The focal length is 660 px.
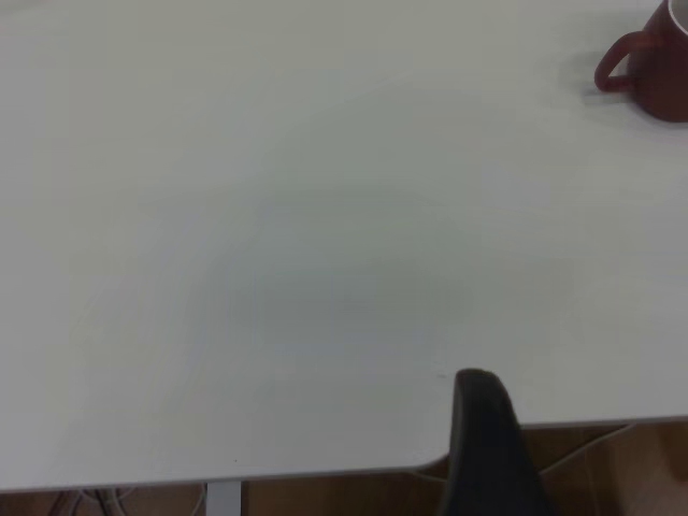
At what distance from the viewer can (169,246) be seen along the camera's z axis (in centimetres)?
40.9

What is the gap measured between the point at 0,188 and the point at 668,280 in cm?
41.9

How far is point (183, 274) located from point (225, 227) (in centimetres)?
4.0

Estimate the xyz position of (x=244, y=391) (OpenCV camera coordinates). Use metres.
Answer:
(-0.060, 0.071, 0.374)

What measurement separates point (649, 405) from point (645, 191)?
14.1cm

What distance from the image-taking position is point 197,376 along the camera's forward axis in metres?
0.376

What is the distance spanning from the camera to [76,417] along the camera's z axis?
1.196 ft

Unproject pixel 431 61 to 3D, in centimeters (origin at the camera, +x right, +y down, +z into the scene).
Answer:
(5.8, -14.7, 47.4)

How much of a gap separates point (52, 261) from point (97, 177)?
63 millimetres

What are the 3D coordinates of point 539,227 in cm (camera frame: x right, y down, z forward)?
(11.9, -2.5, 41.9)

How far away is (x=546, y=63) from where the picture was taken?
1.555ft

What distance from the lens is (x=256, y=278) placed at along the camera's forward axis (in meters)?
0.402

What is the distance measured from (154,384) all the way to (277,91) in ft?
0.712

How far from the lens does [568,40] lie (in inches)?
19.00

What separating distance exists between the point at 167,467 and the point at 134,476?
0.017 metres

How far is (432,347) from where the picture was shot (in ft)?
1.265

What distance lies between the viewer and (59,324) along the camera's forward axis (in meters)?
0.385

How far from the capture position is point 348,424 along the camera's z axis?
36.8 centimetres
